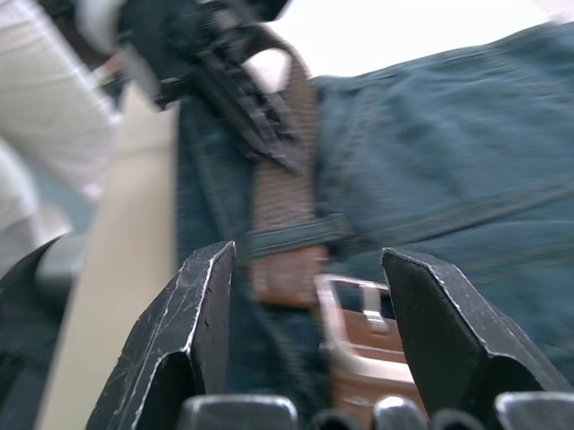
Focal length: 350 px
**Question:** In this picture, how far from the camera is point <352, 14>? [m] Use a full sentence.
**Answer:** The distance between the lens and point <352, 14> is 0.384 m.

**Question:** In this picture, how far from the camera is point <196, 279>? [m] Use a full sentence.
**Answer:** The distance between the lens and point <196, 279> is 0.073 m.

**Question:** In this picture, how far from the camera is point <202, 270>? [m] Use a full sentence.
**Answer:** The distance between the lens and point <202, 270> is 0.075 m.

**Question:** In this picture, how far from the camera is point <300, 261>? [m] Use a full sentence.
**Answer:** The distance between the lens and point <300, 261> is 0.163 m.

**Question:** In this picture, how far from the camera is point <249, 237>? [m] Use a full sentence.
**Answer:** The distance between the lens and point <249, 237> is 0.179 m.

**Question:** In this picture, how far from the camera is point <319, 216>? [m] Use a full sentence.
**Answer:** The distance between the lens and point <319, 216> is 0.188 m.

